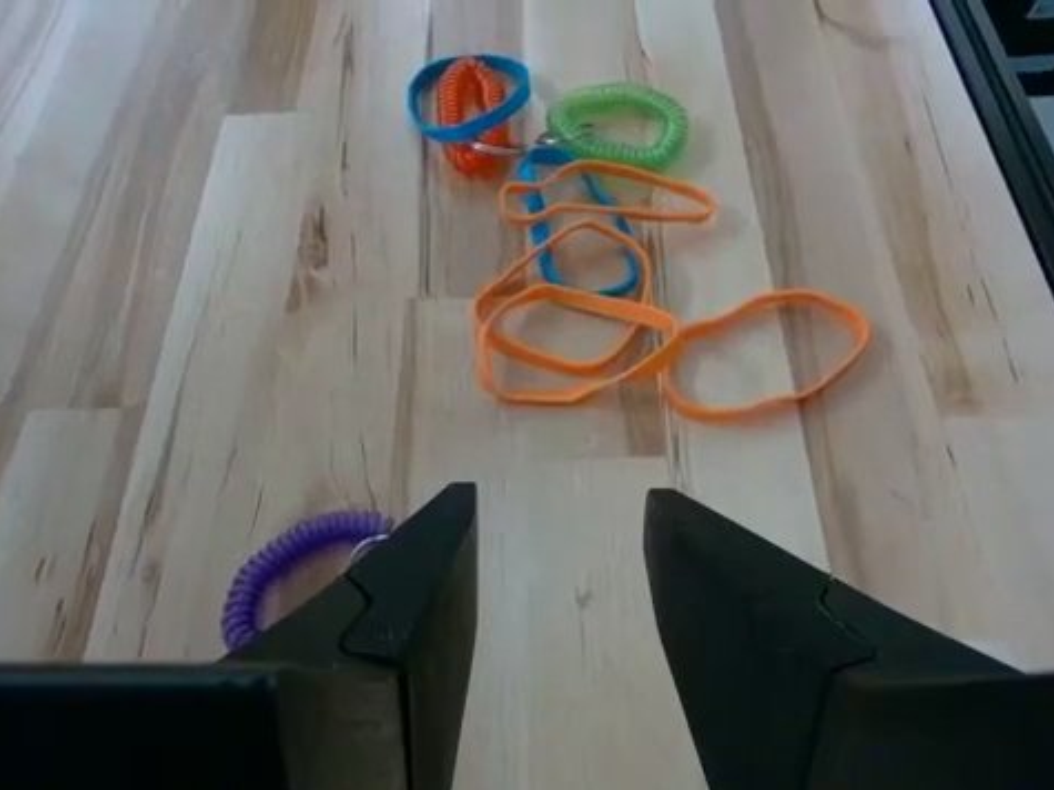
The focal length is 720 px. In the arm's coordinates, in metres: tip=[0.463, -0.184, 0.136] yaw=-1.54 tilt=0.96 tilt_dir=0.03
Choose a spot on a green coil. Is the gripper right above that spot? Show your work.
Green coil: pixel (613, 98)
Where the gripper would land: (537, 697)
Offset right in the image ≈ 0.038 m
Offset up in the image ≈ 0.226 m
Image right, in the arm's axes = (cos(yaw), sin(yaw)) = (cos(-1.54), sin(-1.54)) = (0.031, -1.000)
Image up, in the arm's axes = (-sin(yaw), cos(yaw)) = (1.000, 0.031)
Move = offset right × image right + offset up × image up = 0.038 × (0.031, -1.000) + 0.226 × (1.000, 0.031) = (0.227, -0.031) m
New position = tip + move = (0.463, -0.184) + (0.227, -0.031) = (0.690, -0.215) m
Distance to move = √(0.227² + (-0.031)²) = 0.229 m
Lined up (within 0.02 m)? 0.229 ≥ 0.02, so no
